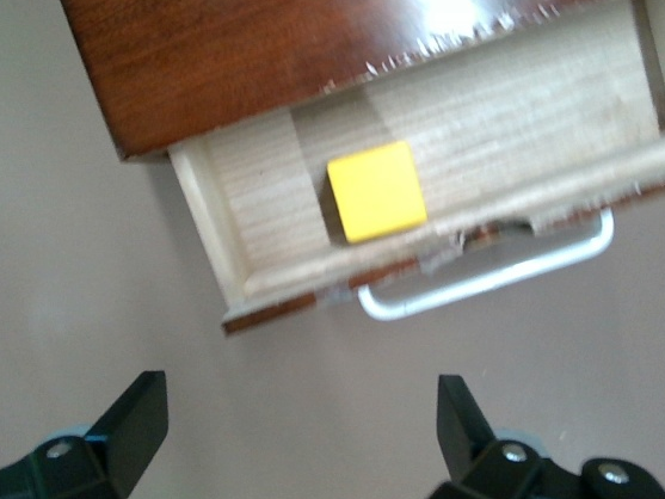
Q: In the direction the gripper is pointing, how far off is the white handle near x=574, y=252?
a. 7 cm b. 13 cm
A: b
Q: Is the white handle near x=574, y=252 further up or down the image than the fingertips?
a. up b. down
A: a
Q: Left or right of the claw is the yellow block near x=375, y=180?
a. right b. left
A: a
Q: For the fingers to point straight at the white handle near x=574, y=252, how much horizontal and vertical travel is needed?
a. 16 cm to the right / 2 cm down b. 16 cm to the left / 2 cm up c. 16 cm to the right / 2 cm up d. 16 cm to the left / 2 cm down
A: c
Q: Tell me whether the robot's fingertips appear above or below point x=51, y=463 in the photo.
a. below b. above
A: b
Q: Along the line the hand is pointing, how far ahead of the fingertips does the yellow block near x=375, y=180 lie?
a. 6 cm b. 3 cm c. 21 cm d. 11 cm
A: d
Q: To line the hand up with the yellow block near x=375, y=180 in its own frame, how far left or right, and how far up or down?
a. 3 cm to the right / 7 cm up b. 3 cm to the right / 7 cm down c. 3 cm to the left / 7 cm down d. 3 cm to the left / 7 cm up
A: a
